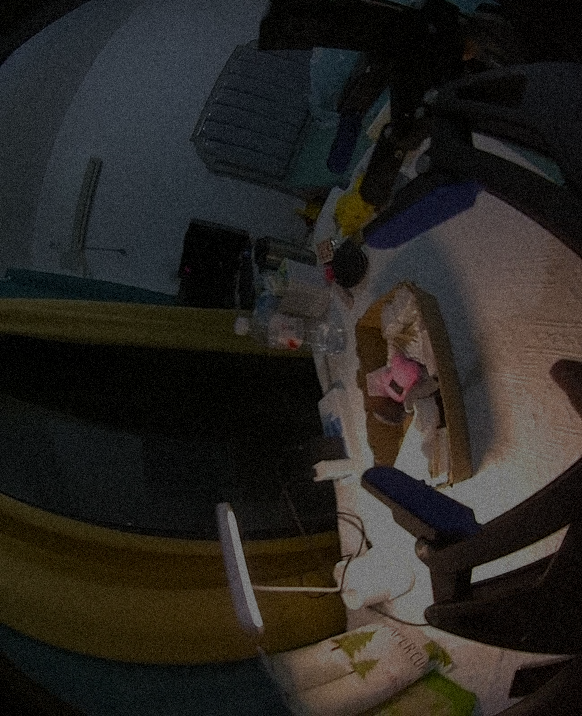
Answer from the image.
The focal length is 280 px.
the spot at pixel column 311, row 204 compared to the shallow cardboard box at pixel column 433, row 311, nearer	the shallow cardboard box at pixel column 433, row 311
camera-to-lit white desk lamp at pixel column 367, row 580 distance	29.9cm
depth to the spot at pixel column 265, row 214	201.8cm
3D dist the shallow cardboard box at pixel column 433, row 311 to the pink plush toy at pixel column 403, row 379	10.1cm
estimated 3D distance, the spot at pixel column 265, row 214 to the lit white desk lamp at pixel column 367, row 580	231.8cm
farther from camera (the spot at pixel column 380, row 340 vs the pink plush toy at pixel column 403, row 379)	the spot at pixel column 380, row 340
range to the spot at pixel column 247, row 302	149.3cm
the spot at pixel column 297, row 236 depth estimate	218.3cm
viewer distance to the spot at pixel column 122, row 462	69.9cm
